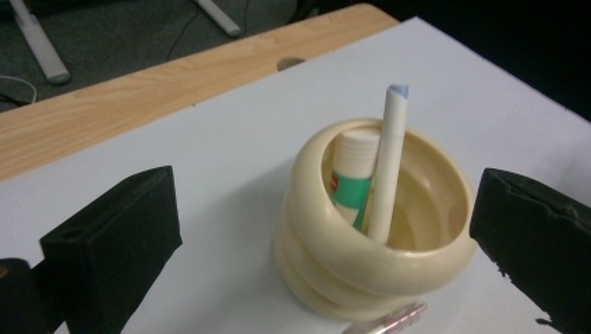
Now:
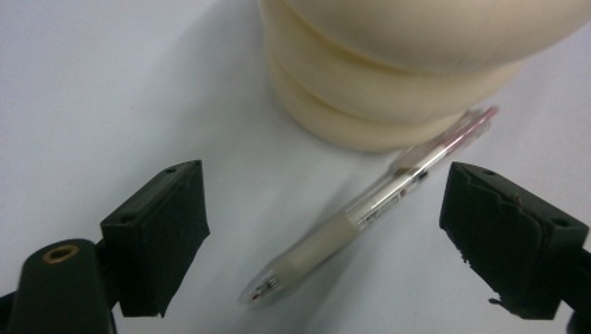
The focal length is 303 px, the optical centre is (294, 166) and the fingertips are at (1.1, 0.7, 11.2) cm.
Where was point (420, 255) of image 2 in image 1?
out of view
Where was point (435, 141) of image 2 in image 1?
[378, 321]
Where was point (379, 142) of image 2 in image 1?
[339, 314]
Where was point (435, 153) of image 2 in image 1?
[378, 330]
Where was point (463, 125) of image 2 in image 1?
[400, 313]
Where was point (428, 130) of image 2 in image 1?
[373, 312]
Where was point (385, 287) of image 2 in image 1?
out of view
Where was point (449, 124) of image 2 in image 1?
[390, 310]
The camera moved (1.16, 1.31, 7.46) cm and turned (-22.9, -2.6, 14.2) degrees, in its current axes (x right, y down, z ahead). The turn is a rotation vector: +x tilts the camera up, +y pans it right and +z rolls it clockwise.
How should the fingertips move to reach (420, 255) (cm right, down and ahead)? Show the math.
In image 1: out of view, so can't triangulate
Depth ~ 13.7 cm
Right of the camera = (x - centre x) * depth / focal length = (420 - 294) * 13.7 / 303 = 5.7 cm
Down from the camera = (y - centre y) * depth / focal length = (255 - 166) * 13.7 / 303 = 4.0 cm
From the fingertips = (right, down, depth) - fingertips = (5.7, 4.0, 13.7) - (1.1, 0.7, 11.2) = (4.6, 3.3, 2.5) cm
Would the fingertips close on that exact spot? no
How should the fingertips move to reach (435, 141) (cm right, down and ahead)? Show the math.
In image 1: (378, 321)
Lens distortion: small
Corrected for the turn = (378, 321) rotated by (22.9, 2.6, -14.2) degrees = (403, 167)
Parallax in x = 403 - 435 = -32 px
Pixels from centre = 403 - 294 = 109 px
Depth = (focal length * move right - pixels from centre * move ahead) / parallax = (303 * 1.16 - 109 * 7.46) / (-32) = (351.48 - 813.14) / (-32) = -461.66 / (-32) = 14.4 cm
Right of the camera = (x - centre x) * depth / focal length = (435 - 294) * 14.4 / 303 = 6.7 cm
Down from the camera = (y - centre y) * depth / focal length = (141 - 166) * 14.4 / 303 = -1.2 cm
From the fingertips = (right, down, depth) - fingertips = (6.7, -1.2, 14.4) - (1.1, 0.7, 11.2) = (5.6, -1.9, 3.2) cm
Would the fingertips close on that exact spot? no
